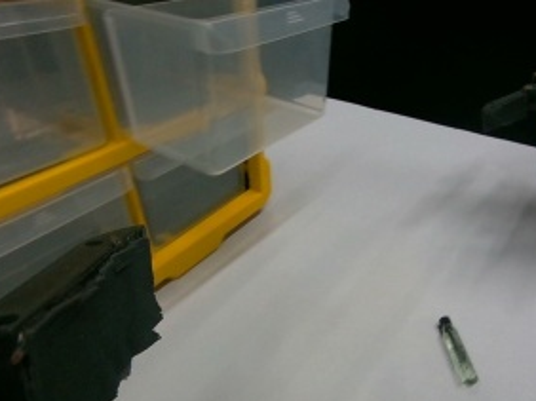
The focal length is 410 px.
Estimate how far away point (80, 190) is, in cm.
24.2
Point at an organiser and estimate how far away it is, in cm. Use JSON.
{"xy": [217, 67], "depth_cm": 20.0}
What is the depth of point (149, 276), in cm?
9.0
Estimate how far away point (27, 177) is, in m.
0.222
